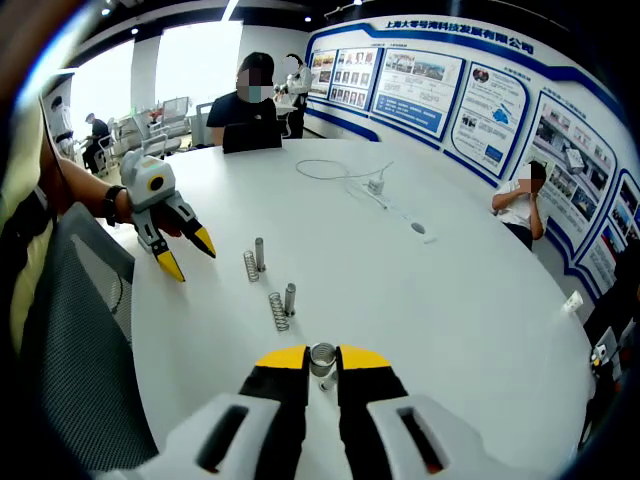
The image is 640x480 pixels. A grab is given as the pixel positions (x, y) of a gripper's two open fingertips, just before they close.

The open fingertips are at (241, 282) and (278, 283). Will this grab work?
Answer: No

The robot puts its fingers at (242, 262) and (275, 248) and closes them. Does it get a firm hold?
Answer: Yes

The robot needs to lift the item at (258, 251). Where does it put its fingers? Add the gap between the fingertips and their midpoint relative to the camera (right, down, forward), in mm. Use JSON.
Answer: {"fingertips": [[242, 262], [274, 248]], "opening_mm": 54, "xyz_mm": [-92, 12, 291]}

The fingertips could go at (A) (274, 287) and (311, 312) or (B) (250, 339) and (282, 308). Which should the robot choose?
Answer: A

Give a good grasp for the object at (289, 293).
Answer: [[277, 289], [291, 319]]

